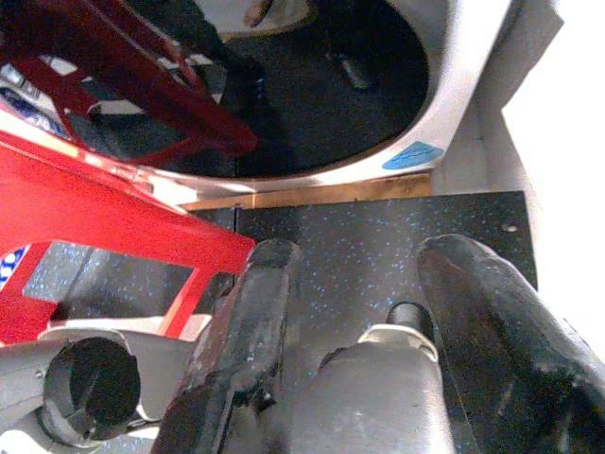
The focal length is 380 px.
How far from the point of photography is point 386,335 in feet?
0.901

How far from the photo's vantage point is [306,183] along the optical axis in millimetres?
712

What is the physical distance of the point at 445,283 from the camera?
0.085 metres

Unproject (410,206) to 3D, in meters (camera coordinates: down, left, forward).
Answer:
(-0.027, -0.178, 0.637)

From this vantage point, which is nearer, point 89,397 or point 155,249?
point 89,397

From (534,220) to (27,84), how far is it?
0.726 meters

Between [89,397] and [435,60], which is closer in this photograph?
[89,397]

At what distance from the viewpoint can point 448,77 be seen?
0.385 metres

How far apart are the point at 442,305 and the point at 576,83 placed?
0.232m

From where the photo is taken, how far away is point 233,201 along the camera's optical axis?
791mm

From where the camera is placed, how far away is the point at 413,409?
140mm

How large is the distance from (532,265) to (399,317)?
0.717 feet

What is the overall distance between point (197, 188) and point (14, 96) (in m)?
0.348

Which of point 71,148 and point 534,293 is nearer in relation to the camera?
point 534,293

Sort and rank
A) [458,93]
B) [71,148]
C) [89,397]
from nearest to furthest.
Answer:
1. [89,397]
2. [458,93]
3. [71,148]

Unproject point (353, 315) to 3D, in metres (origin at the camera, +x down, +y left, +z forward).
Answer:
(0.152, -0.080, 0.625)

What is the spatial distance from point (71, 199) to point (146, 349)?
6.46 inches

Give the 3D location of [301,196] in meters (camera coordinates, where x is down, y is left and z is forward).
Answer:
(-0.052, 0.006, 0.750)

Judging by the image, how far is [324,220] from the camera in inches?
26.41

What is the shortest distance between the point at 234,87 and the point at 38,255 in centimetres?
47.3

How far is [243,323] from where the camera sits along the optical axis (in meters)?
0.062

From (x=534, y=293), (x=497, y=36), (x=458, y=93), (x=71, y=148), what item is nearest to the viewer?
(x=534, y=293)

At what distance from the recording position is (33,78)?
47.9 cm
